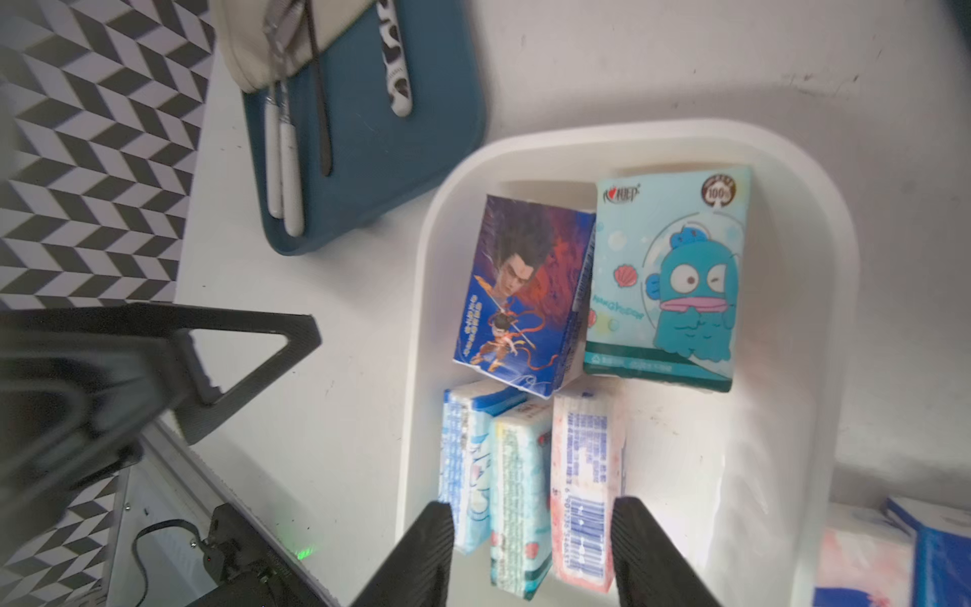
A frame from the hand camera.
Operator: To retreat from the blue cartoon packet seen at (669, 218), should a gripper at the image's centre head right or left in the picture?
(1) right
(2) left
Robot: 2
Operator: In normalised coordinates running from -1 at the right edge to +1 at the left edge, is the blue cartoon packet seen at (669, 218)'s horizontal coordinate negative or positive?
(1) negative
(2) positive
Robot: 1
